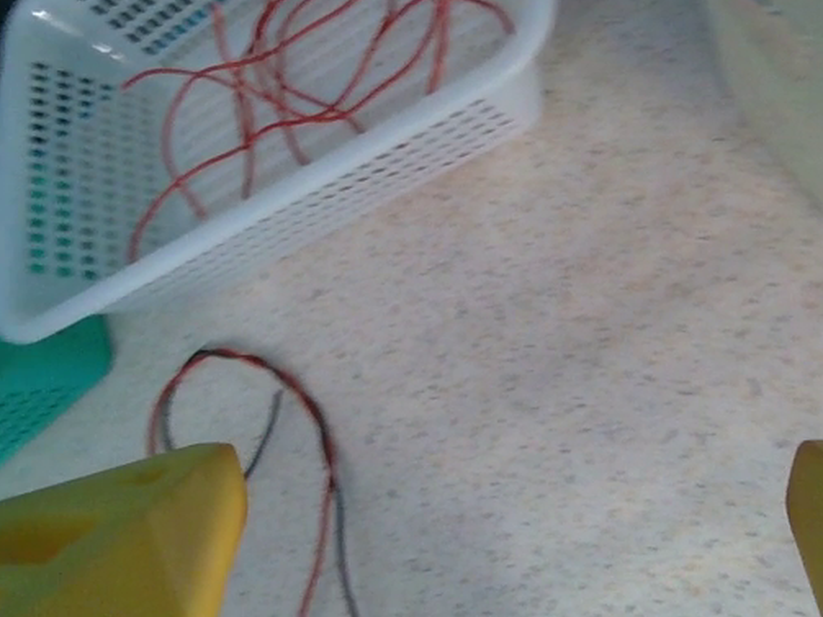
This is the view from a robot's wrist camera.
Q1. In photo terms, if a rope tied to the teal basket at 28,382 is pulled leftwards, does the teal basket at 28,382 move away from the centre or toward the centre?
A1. Away from the centre.

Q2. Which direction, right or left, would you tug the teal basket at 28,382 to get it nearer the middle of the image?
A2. Right.

